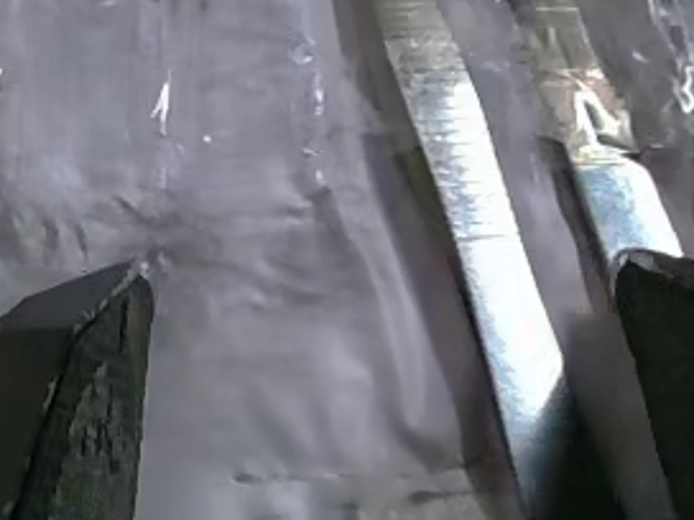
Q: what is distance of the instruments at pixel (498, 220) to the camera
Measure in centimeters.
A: 11 cm.
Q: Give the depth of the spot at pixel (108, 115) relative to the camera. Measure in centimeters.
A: 11 cm.
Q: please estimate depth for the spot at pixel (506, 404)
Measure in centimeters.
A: 10 cm.
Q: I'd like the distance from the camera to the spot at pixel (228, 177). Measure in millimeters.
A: 104 mm.
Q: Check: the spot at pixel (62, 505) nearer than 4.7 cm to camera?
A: No.
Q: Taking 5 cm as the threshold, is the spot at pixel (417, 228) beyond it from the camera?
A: Yes.
